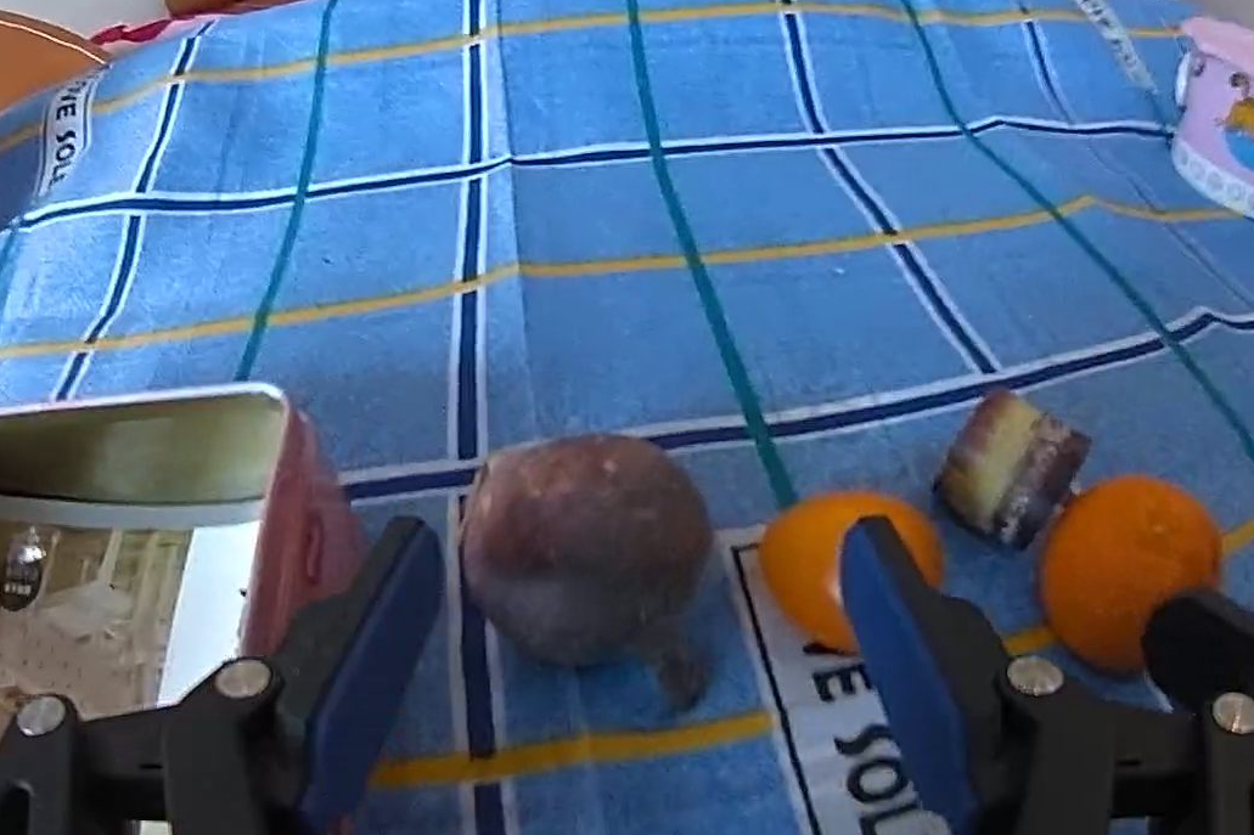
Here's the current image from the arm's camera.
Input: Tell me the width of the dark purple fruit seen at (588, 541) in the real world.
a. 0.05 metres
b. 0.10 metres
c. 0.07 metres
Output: a
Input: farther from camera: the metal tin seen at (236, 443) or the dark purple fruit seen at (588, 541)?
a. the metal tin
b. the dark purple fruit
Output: a
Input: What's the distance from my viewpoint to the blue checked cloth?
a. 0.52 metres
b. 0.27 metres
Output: b
